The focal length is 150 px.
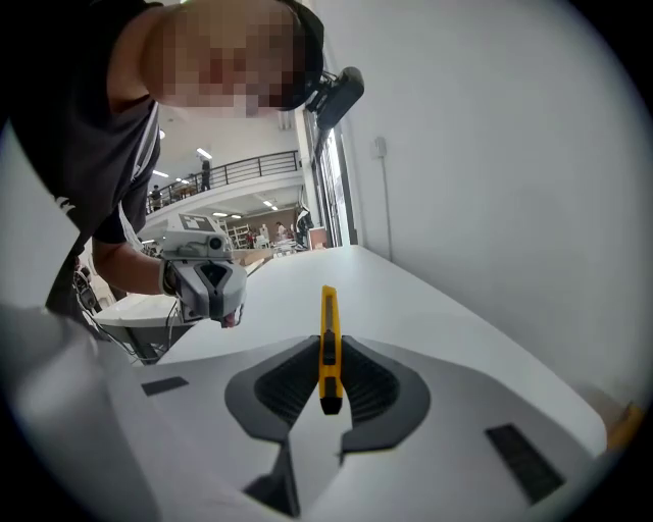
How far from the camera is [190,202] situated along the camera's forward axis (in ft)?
13.603

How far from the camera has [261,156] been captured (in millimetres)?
4302

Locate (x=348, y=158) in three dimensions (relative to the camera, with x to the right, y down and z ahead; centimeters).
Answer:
(13.4, -69.2, 93.2)

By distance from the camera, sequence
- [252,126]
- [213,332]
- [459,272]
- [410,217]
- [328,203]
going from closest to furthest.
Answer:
[213,332]
[459,272]
[410,217]
[328,203]
[252,126]

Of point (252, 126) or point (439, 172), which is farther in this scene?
point (252, 126)

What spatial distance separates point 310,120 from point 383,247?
4.231m

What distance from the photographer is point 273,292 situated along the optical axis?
0.481 meters

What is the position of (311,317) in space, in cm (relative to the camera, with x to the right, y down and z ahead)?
(-3.7, 12.6, 32.2)

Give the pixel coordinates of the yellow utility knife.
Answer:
[329, 352]

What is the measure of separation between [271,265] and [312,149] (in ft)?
12.800

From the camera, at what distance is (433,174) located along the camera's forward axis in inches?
15.80

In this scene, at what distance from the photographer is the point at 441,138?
0.322 metres

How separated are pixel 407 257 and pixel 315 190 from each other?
13.323ft

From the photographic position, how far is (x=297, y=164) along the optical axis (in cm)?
463.6

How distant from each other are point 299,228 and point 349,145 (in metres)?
3.267

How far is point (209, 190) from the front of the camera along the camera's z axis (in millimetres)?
4189

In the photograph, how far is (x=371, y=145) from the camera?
0.644m

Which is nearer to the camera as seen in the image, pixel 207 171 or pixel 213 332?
pixel 213 332
